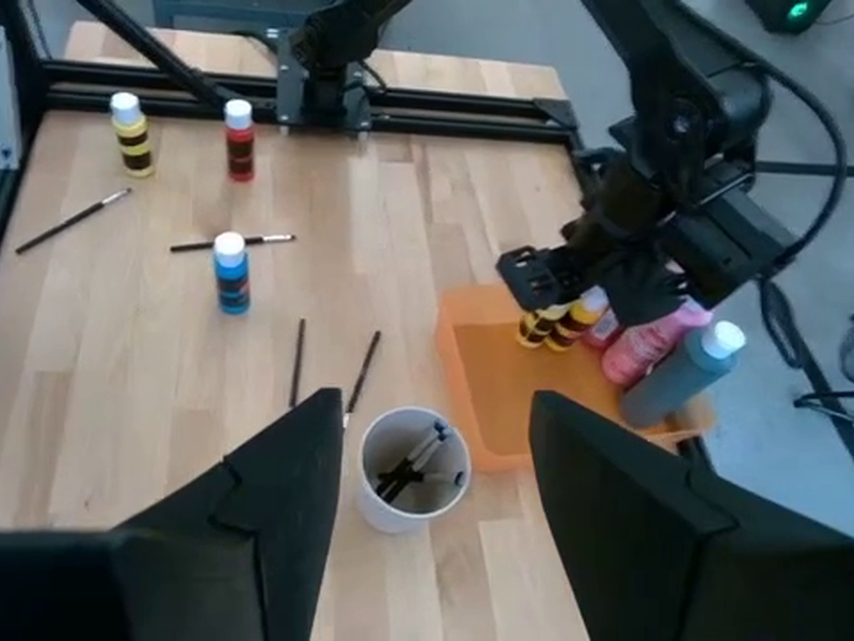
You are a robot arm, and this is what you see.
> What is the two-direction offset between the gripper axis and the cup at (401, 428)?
left 0.001 meters / down 0.193 meters
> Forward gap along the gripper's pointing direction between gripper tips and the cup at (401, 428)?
0.311 meters
